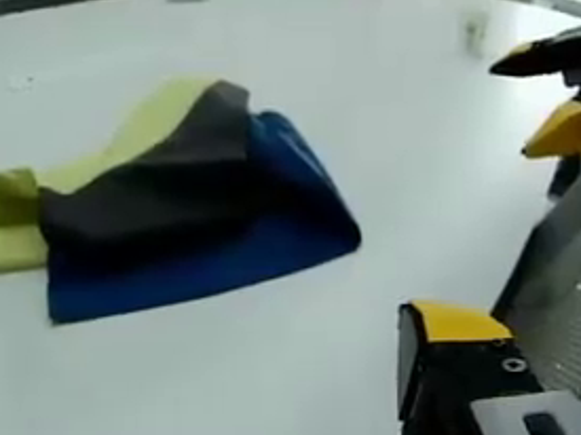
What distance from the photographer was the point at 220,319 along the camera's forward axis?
0.251 m

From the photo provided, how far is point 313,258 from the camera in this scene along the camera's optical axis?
297mm

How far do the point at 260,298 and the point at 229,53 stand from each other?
523 mm

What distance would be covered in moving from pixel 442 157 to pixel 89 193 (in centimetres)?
33.2

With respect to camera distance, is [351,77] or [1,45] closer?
[351,77]

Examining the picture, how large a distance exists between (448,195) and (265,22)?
67.2 centimetres

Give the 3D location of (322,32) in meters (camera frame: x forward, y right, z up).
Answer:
(0.845, 0.075, 0.361)

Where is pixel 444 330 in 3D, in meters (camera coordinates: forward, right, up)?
(0.105, 0.039, -0.029)

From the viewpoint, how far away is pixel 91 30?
0.776 m

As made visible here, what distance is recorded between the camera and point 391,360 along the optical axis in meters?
0.239

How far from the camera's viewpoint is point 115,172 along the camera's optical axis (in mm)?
294

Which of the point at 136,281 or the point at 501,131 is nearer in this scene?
the point at 136,281

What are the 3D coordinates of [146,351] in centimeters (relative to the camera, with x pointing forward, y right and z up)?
(22.4, -7.1, -7.4)

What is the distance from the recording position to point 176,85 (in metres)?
0.414

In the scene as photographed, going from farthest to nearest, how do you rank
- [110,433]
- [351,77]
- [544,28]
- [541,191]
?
[544,28] → [351,77] → [541,191] → [110,433]

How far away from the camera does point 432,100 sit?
0.567m

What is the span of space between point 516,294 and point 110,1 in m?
1.209

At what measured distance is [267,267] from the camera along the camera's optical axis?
0.285 meters

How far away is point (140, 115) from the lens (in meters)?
0.394

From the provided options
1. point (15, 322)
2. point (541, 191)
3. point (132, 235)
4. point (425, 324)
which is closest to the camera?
point (425, 324)

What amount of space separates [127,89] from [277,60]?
0.824 ft

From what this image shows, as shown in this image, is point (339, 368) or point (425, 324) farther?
point (339, 368)

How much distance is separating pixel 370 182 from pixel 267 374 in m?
0.211
